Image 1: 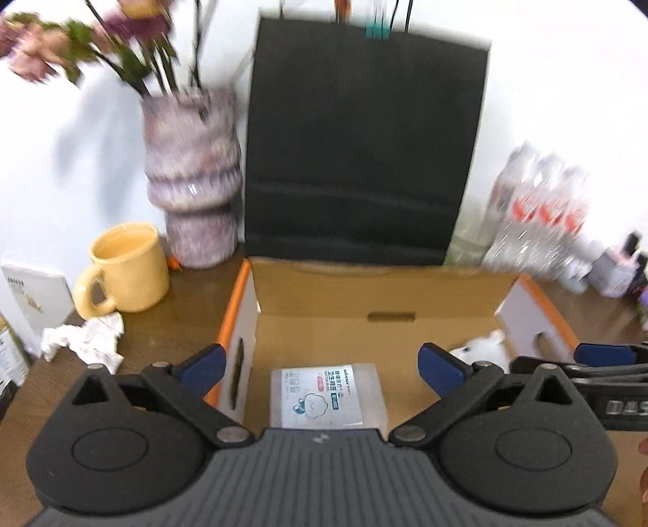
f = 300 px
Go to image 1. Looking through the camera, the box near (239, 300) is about ten inches away.
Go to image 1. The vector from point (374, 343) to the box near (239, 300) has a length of six inches.
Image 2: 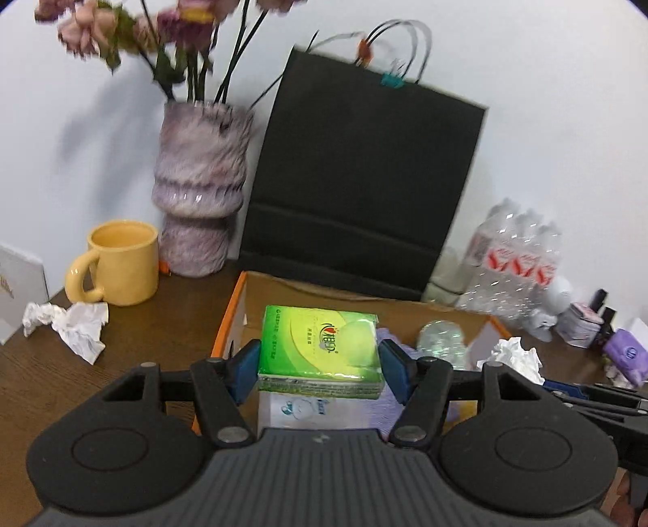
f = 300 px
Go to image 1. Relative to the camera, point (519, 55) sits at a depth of twelve inches.
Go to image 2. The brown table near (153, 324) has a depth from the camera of twelve inches.
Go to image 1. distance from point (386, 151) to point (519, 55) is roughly twelve inches
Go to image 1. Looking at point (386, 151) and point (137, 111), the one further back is point (137, 111).
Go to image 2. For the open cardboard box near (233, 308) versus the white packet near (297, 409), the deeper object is the open cardboard box.
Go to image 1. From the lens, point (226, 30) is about twelve inches away.
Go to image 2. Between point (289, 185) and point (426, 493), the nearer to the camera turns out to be point (426, 493).
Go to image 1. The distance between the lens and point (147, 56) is nine inches.
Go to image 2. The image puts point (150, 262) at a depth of thirteen inches.
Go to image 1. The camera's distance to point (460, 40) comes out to nine inches.
